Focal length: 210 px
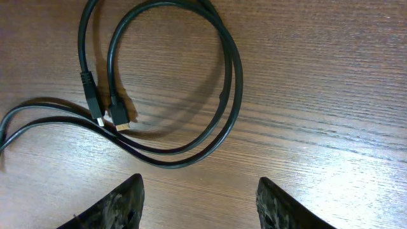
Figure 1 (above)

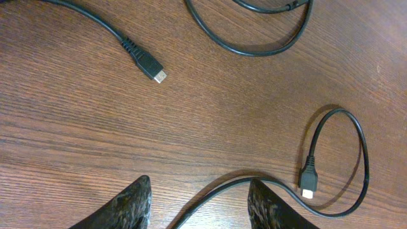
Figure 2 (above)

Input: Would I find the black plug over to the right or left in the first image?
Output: Left.
